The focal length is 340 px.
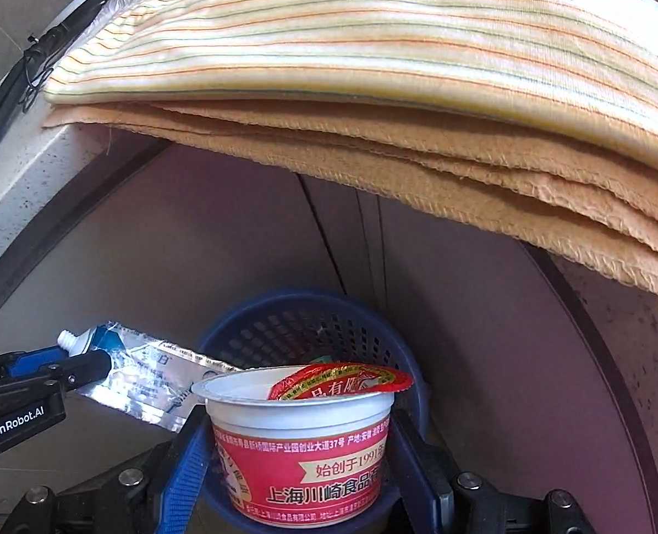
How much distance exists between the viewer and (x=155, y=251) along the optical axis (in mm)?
275

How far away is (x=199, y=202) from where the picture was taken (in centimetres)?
26.4

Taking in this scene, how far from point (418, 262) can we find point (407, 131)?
224 millimetres

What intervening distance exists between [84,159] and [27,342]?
0.235 m

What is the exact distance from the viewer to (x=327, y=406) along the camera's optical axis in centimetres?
7.9

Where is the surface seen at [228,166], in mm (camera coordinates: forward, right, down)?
(253, -77, -81)

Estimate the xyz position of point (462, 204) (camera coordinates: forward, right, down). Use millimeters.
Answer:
(82, 34, -17)

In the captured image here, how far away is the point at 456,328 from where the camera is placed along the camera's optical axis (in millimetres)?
280

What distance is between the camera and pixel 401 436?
9.1cm

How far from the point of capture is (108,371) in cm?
16.5

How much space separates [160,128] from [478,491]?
0.181m

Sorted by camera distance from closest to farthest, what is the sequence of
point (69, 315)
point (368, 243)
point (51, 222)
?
point (51, 222) < point (69, 315) < point (368, 243)

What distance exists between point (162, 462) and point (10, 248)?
233mm

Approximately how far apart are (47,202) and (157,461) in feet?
0.612

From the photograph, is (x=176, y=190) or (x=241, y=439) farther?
(x=176, y=190)

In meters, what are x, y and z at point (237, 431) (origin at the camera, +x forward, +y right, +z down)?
(0.081, -0.024, 0.044)

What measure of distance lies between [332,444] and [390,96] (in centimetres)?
9.3

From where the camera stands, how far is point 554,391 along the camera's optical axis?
0.156m

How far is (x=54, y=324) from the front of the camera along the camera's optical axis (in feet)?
0.836

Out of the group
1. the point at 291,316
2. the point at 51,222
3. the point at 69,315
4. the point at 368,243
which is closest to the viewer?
the point at 51,222

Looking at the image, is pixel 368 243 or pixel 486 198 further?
pixel 368 243

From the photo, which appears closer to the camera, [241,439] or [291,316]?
[241,439]

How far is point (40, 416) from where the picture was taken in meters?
0.088
